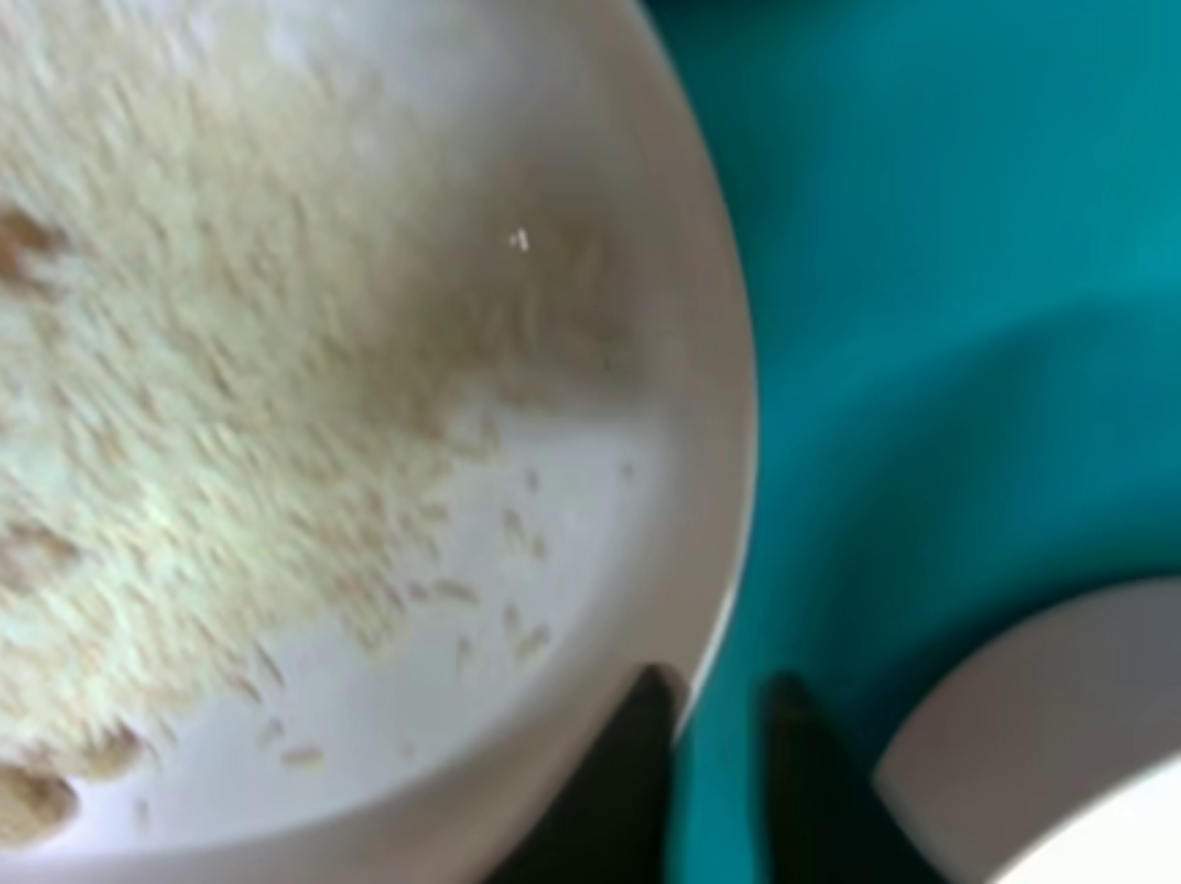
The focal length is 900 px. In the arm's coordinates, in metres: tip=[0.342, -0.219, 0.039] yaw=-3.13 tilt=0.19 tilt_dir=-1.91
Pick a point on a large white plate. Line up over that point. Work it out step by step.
Large white plate: pixel (449, 742)
Spot straight below the gripper: (704, 597)
Offset right in the image ≈ -0.037 m
Offset up in the image ≈ -0.028 m
Image right, in the arm's axes = (cos(yaw), sin(yaw)) = (cos(-3.13), sin(-3.13)) = (-1.000, -0.012)
Image up, in the arm's axes = (-sin(yaw), cos(yaw)) = (0.012, -1.000)
Move = offset right × image right + offset up × image up = -0.037 × (-1.000, -0.012) + (-0.028) × (0.012, -1.000) = (0.037, 0.028) m
New position = tip + move = (0.342, -0.219) + (0.037, 0.028) = (0.379, -0.191) m
Distance to move = √(0.037² + 0.028²) = 0.046 m
Already lined up (within 0.02 m)? 0.046 ≥ 0.02, so no
